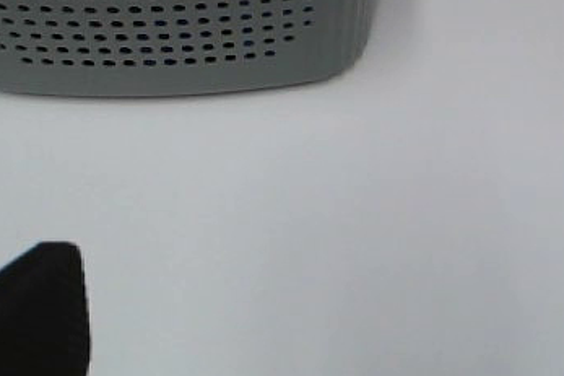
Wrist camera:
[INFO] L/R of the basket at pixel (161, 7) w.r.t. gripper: left
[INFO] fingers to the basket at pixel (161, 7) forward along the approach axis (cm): 27
